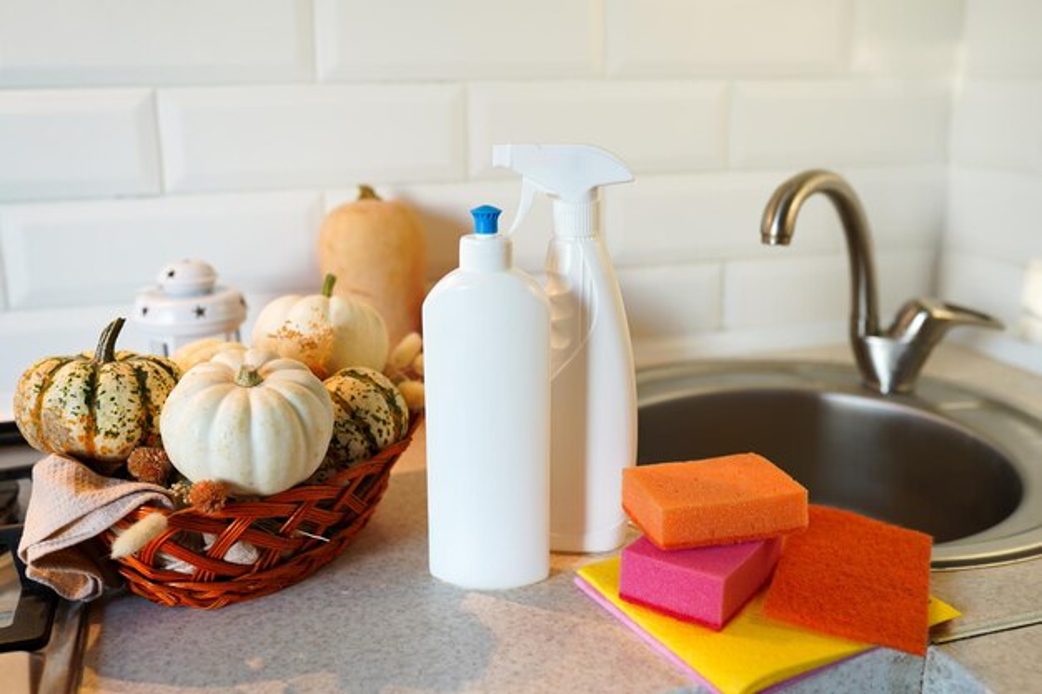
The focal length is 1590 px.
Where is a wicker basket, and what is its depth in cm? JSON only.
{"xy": [262, 526], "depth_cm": 99.6}
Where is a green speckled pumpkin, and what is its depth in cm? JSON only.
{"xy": [94, 401], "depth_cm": 99.7}
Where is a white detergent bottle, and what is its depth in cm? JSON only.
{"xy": [583, 345], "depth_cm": 104.5}
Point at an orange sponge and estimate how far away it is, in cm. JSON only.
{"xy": [713, 501], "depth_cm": 97.9}
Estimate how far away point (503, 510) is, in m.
1.02
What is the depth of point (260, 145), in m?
1.33
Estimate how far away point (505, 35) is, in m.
1.37
